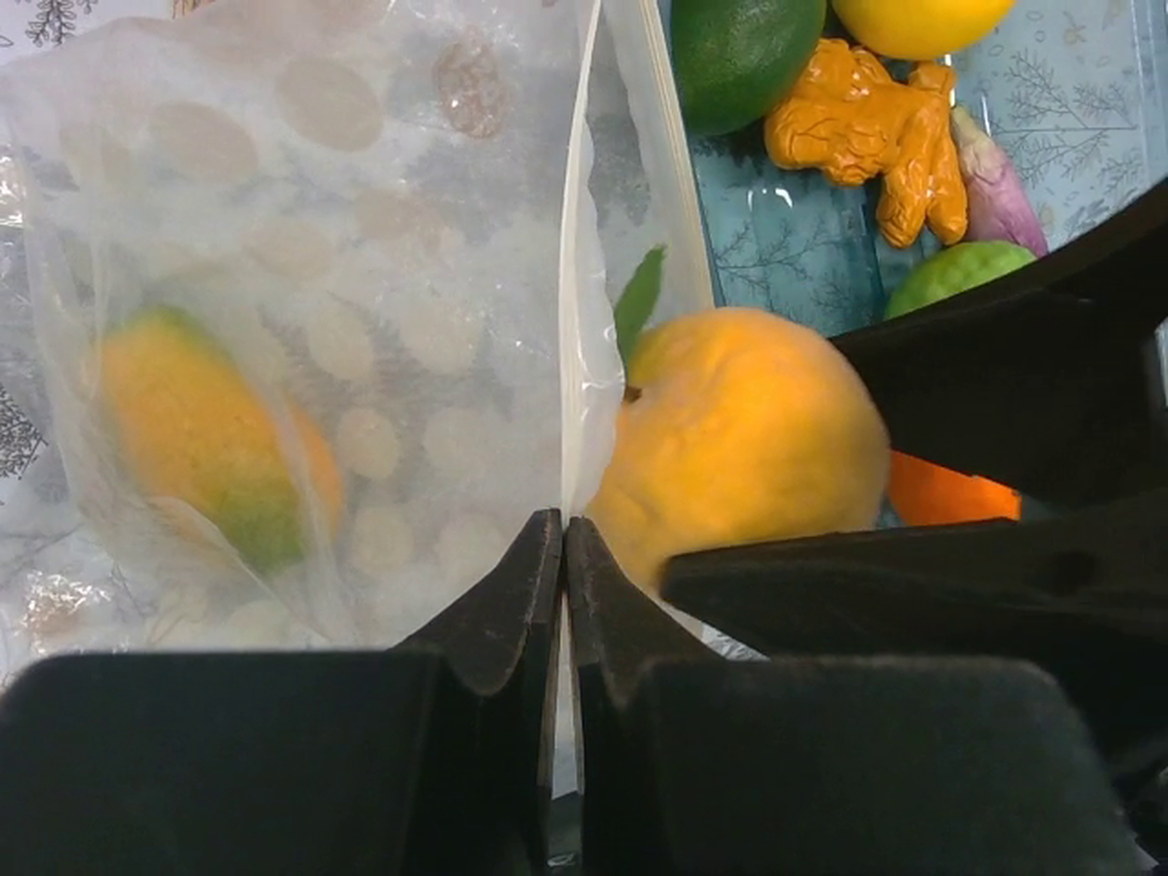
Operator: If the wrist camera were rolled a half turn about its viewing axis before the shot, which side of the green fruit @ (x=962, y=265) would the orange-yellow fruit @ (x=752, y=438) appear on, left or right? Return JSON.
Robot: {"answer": "right"}
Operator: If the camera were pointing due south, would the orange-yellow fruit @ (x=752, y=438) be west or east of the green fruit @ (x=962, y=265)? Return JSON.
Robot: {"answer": "east"}
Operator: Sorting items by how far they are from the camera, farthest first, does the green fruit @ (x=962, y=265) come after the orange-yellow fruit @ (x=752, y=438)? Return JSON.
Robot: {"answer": "no"}
